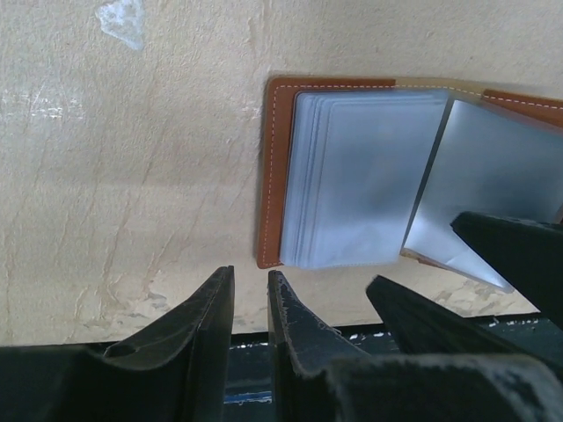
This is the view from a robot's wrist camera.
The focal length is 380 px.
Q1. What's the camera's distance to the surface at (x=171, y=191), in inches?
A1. 7.0 inches.

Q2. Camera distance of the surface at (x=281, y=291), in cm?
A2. 11.4 centimetres.

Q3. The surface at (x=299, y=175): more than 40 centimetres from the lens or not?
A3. No.

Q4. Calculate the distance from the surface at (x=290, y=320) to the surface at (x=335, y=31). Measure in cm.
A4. 11.8 centimetres.

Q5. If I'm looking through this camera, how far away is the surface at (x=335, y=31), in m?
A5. 0.153 metres.

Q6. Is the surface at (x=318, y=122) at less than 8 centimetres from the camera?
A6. No.

